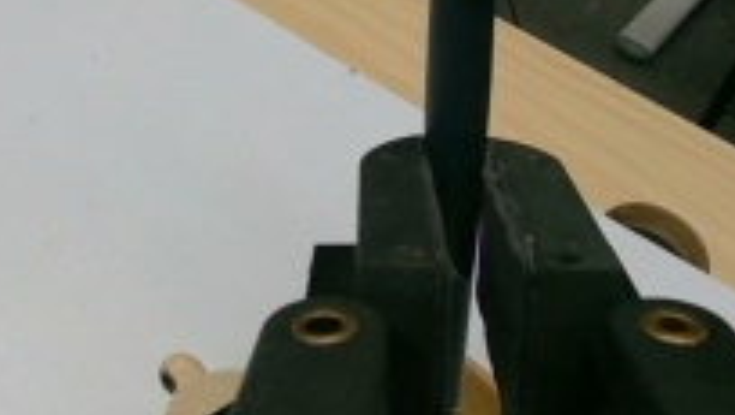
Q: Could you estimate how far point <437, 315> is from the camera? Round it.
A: It's about 8cm away.
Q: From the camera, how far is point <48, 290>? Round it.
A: Close to 27cm.
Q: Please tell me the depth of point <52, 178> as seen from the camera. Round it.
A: Maybe 30cm.
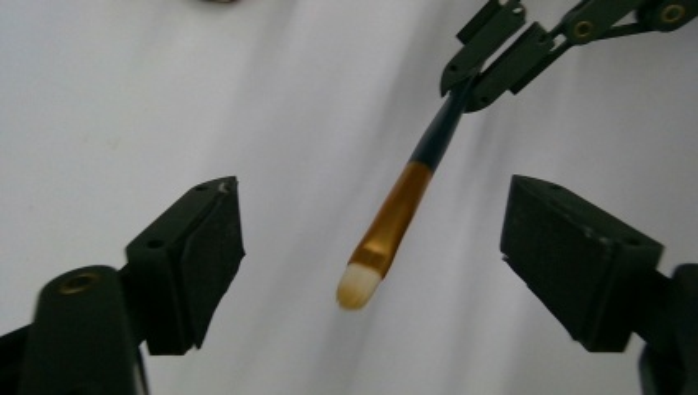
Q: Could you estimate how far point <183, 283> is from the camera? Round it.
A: It's about 7cm away.
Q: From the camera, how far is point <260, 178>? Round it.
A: Close to 21cm.
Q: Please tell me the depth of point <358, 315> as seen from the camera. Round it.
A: Maybe 19cm.
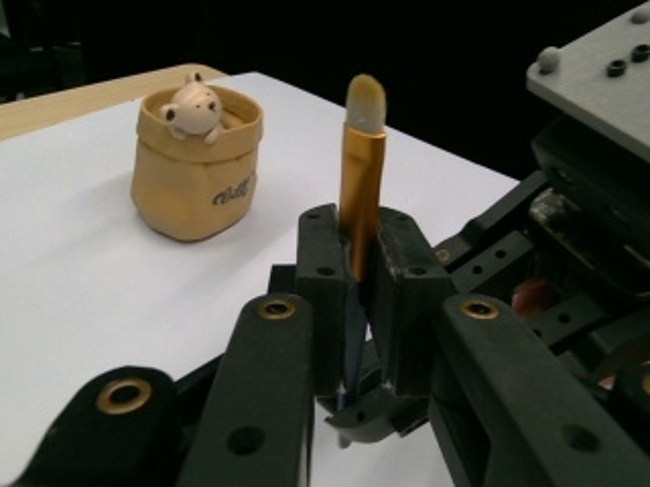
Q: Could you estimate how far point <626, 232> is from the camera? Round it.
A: It's about 13cm away.
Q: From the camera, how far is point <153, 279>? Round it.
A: Close to 26cm.
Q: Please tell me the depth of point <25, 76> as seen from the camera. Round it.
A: Maybe 90cm.
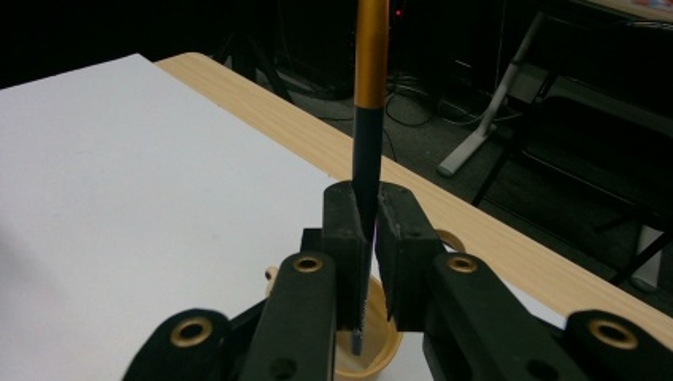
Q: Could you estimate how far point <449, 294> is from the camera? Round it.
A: It's about 6cm away.
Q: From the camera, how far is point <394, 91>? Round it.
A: Close to 186cm.
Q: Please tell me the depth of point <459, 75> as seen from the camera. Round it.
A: Maybe 183cm.
